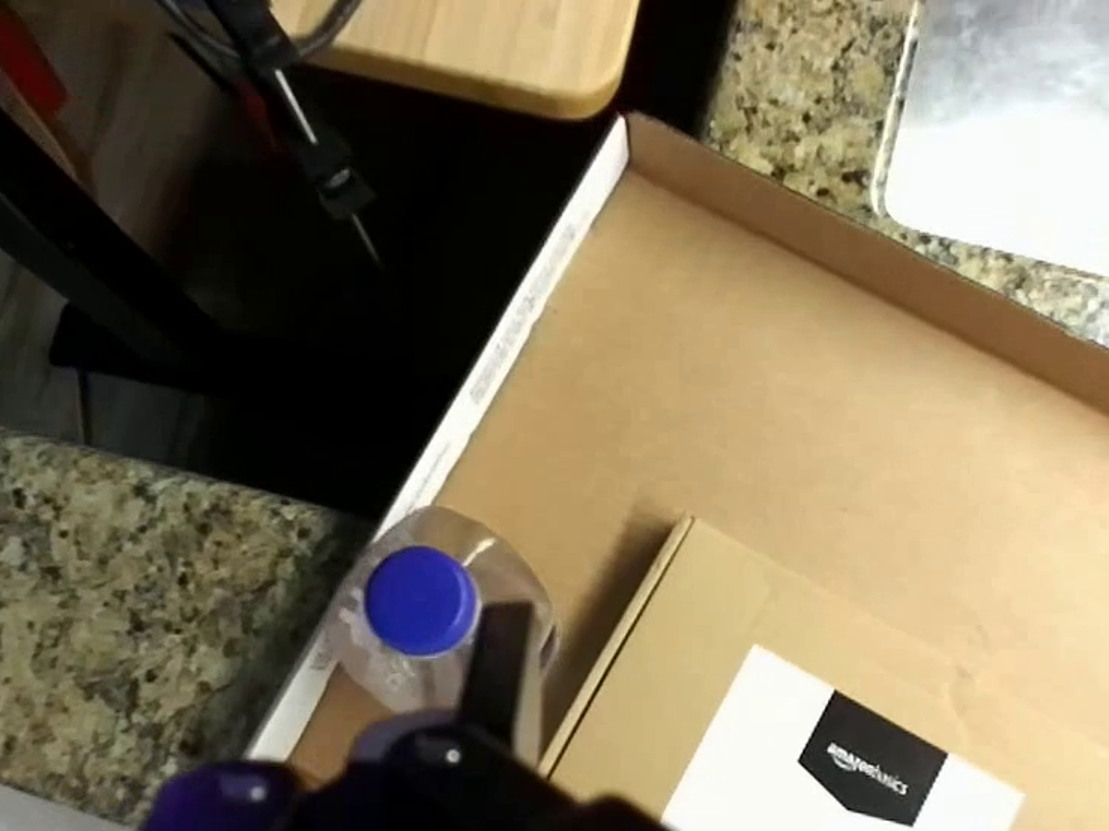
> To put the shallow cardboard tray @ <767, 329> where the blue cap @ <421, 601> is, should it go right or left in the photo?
left
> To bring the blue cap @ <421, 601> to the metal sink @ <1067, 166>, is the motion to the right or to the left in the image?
right
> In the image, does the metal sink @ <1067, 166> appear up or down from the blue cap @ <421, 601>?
up
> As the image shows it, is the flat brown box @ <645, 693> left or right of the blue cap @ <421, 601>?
right
